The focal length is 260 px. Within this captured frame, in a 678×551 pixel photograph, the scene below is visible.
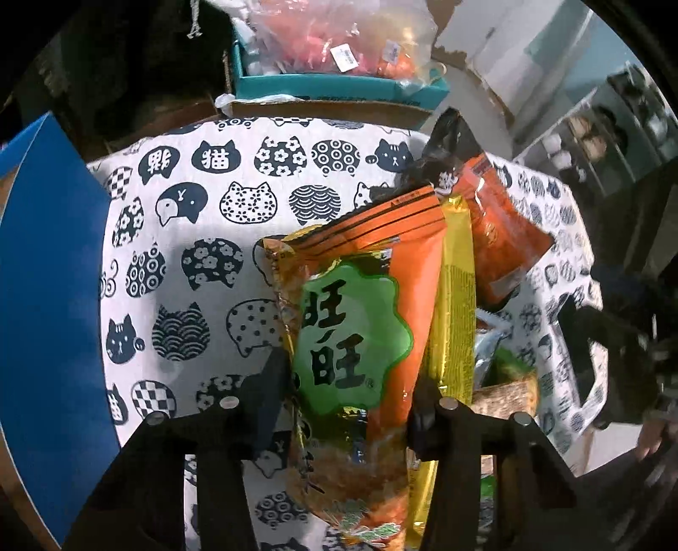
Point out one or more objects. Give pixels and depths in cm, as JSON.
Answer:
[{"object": "orange rice-cracker bag", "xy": [364, 321], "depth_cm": 8.7}]

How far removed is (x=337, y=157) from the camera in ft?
0.652

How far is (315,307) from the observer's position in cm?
10.3

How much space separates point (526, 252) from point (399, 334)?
15.6 cm

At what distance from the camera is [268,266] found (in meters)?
0.169

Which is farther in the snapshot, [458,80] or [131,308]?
[458,80]

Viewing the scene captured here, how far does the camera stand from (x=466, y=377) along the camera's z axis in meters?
0.119

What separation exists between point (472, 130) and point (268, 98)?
1.058 m

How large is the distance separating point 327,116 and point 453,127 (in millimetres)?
245

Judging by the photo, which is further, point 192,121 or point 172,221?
point 192,121

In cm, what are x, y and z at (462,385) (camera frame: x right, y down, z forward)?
(6.5, 5.2, 11.6)

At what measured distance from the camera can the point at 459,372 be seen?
0.387 feet

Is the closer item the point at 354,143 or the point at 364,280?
the point at 364,280

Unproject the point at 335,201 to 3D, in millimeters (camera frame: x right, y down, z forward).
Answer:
(-2, -66, 197)

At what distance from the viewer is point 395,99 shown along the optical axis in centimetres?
32.6

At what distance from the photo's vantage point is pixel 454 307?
124 mm

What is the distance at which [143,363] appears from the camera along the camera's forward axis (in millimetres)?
126

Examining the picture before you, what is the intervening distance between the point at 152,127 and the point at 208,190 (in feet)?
1.742
